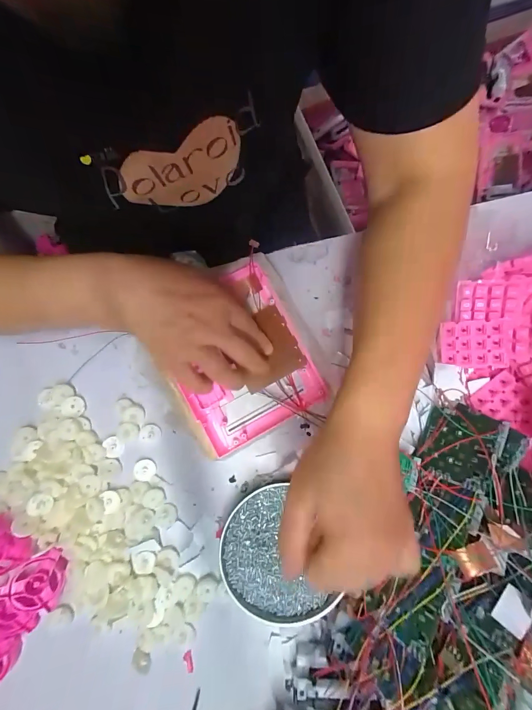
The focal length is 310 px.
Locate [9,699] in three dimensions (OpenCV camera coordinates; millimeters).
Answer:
(-274, 367, 336)

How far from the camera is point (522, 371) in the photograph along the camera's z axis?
33.1 cm

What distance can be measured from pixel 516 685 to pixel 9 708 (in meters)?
0.483

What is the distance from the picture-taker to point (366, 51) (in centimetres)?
23.9

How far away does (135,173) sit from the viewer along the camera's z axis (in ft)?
0.783

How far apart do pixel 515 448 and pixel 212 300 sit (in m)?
0.319

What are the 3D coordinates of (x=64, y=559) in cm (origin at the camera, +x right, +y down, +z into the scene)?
(-21.2, 21.6, 33.2)

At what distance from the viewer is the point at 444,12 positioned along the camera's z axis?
0.205 m

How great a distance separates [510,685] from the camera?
22.6 centimetres

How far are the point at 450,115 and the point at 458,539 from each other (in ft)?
1.120

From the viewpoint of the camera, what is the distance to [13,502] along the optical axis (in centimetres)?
33.3

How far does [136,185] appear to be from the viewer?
247mm

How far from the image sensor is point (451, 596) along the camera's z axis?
265 mm

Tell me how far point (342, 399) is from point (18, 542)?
1.160ft

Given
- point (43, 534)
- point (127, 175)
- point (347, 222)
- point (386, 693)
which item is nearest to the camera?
point (127, 175)

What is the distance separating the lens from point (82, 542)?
1.089 ft

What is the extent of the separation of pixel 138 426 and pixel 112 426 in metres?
0.029

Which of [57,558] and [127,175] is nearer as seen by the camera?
[127,175]

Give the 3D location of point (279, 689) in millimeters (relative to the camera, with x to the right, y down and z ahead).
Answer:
(14, 352, 332)

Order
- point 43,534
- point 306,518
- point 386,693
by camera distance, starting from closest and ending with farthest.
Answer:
1. point 306,518
2. point 386,693
3. point 43,534

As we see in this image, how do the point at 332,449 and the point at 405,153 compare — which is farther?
the point at 405,153

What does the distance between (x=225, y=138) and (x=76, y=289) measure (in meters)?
0.164

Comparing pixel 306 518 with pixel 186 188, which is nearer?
pixel 306 518
